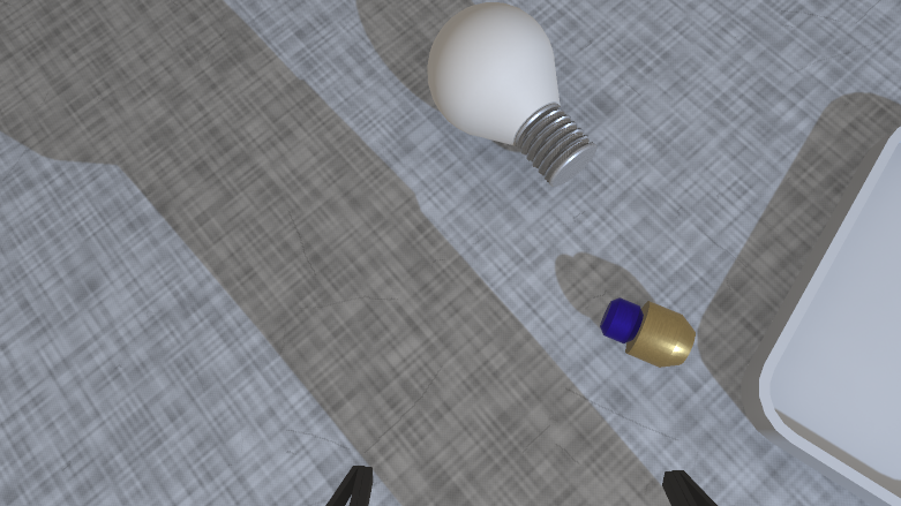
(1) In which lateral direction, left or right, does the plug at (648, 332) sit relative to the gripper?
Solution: right
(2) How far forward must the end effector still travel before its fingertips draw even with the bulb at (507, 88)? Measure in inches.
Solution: 4.8 inches
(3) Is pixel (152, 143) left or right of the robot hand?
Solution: left
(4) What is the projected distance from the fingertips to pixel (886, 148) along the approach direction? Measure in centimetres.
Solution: 12.8 centimetres
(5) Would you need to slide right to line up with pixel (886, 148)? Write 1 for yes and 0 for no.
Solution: 1
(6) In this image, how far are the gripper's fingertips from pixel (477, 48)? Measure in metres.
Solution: 0.163 metres
